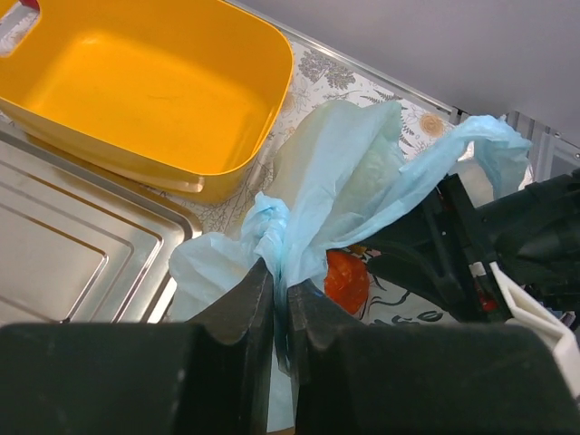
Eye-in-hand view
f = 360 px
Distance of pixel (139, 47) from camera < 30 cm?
no
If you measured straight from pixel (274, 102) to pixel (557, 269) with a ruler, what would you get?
~348 mm
